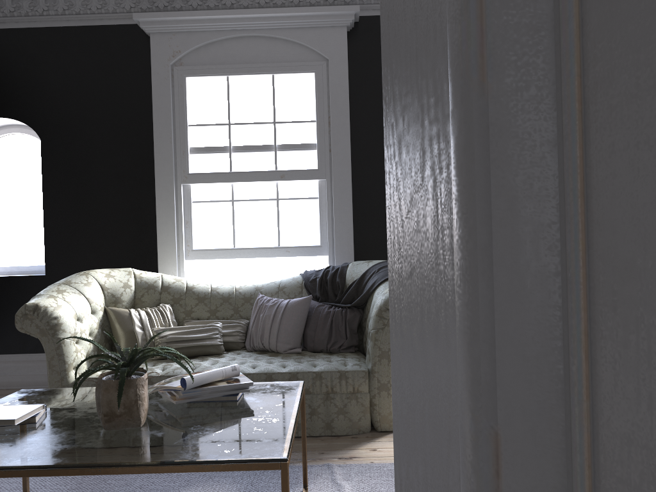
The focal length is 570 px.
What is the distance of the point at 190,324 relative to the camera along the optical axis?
4640 mm

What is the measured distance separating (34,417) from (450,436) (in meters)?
2.46

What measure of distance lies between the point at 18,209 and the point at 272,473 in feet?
14.0

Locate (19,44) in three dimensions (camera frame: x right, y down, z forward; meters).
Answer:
(-2.96, -2.05, 5.46)

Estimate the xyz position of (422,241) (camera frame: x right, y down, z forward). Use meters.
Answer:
(0.04, -0.01, 0.24)

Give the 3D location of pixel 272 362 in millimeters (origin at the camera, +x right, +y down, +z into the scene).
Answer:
(-397, 752, 4072)

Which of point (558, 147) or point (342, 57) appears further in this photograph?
point (342, 57)

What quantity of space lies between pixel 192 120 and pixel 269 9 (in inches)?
48.7

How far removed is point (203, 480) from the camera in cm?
307

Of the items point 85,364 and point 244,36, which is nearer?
point 85,364

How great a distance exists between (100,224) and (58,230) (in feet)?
1.33

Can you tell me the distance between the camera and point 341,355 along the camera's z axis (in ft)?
13.7

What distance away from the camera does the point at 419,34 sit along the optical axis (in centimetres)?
24

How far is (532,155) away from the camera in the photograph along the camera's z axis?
0.62 ft

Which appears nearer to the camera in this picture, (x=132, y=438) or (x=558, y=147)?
(x=558, y=147)

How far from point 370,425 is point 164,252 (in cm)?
264

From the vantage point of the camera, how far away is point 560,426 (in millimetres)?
186

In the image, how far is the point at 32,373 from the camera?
5.46 meters

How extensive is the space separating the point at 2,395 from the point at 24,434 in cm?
360

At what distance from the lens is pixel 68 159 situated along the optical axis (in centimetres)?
546

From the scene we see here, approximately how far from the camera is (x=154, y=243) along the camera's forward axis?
5467 mm

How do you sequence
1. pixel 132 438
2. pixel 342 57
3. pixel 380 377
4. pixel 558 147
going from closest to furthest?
pixel 558 147 < pixel 132 438 < pixel 380 377 < pixel 342 57

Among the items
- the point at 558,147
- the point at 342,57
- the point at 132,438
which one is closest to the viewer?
the point at 558,147
